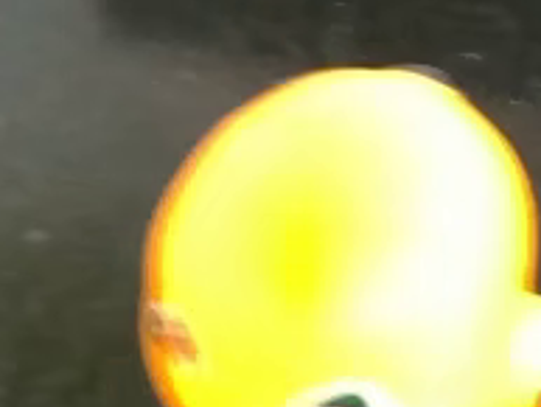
Input: Along the viewing direction, how far away is point (267, 96)?
Output: 0.321 m
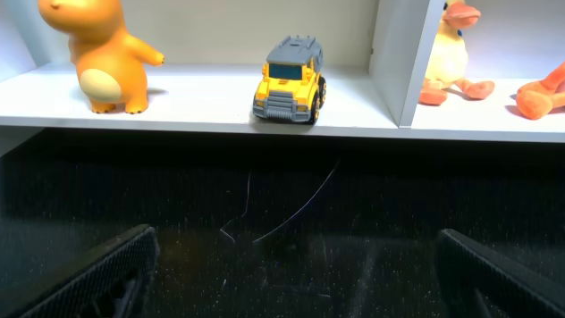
Input: Along the viewing direction, how far away is point (218, 277)?
Output: 0.259 m
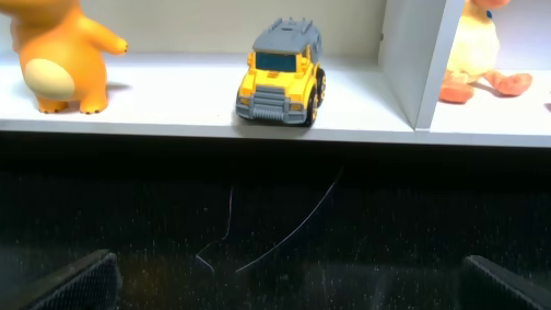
Input: Along the viewing direction, how far away is point (527, 247)?
Output: 0.319 m
